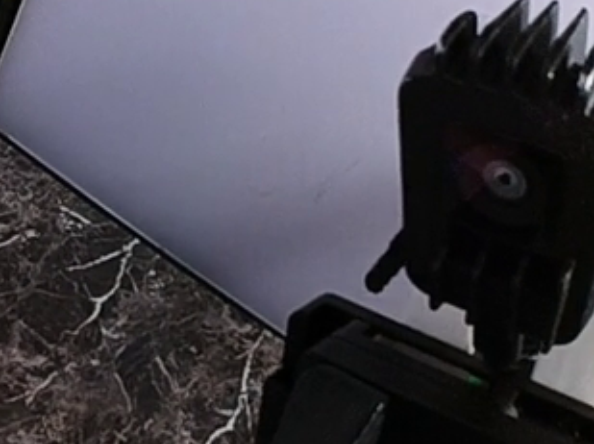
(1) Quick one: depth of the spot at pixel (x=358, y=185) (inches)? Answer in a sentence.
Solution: The z-distance from the camera to the spot at pixel (x=358, y=185) is 28.0 in.
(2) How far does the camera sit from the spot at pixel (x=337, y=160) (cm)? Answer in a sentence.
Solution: Seen from the camera, the spot at pixel (x=337, y=160) lies at a depth of 70.8 cm.
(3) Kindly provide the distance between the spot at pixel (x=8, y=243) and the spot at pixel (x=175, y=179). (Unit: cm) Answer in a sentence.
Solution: Between the spot at pixel (x=8, y=243) and the spot at pixel (x=175, y=179), the distance is 22.8 cm.
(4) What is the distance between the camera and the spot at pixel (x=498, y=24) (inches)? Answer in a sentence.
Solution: The range from the camera to the spot at pixel (x=498, y=24) is 3.6 in.
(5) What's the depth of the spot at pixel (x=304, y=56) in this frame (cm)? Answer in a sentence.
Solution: From the viewpoint of this photo, the spot at pixel (x=304, y=56) is 68.0 cm away.
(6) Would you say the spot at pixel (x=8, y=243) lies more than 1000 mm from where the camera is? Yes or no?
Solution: no
